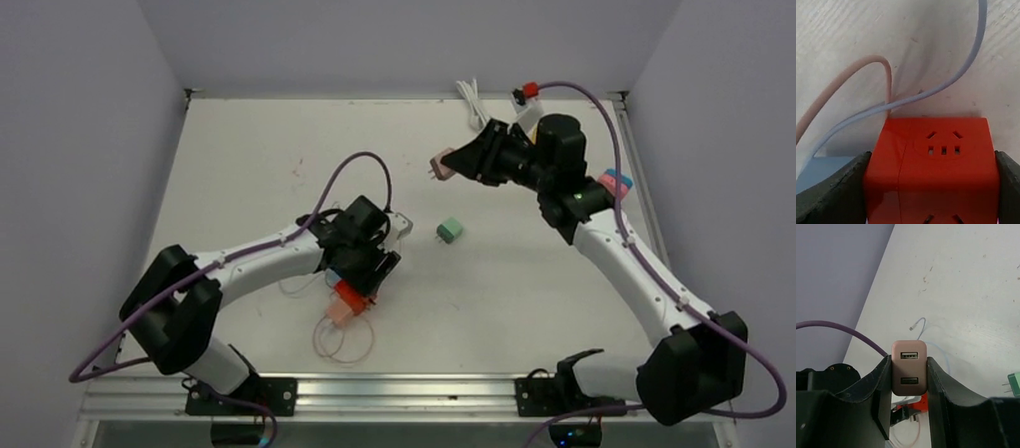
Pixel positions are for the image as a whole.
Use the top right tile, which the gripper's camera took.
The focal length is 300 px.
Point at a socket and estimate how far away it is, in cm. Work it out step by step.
Position in the image: (931, 195)
Edge pixels: (865, 194), (998, 194)
Size in the image = 998 - 865 = 133 px
Actual size ~ 5.5 cm
Depth = focal length * actual size / size in the image = 300 * 5.5 / 133 = 12.4 cm
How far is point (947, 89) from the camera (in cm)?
17.3
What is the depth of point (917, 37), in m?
0.16
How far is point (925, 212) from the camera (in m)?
0.13
